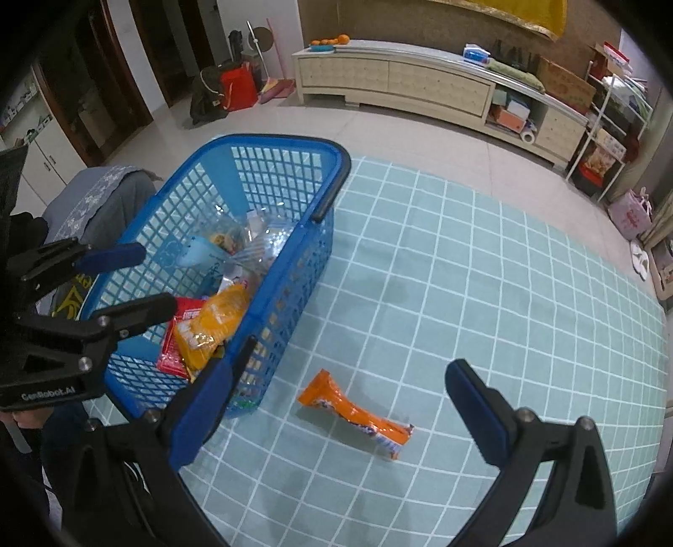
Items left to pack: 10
Prompt: Out of the spot at (472, 91) and the spot at (449, 421), which is closer in? Answer in a sentence.
Response: The spot at (449, 421) is closer to the camera.

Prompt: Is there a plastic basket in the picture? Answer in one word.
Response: Yes

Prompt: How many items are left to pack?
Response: There are 10 items left to pack.

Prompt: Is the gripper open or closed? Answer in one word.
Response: Open

Prompt: Straight-line distance, the long orange wrapper at pixel (358, 417) to the spot at (449, 421)? Tell me briefly.
Response: approx 3.5 inches

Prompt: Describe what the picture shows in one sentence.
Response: A gripper is over a table with a light blue-green checked surface, where a blue basket holding several packages stands near an orange wrapped snack, with a long low cabinet in the room behind.

Prompt: What's farther from the viewpoint: the spot at (337, 63) or the long orange wrapper at pixel (358, 417)? Answer in a sentence.
Response: That would be the spot at (337, 63).

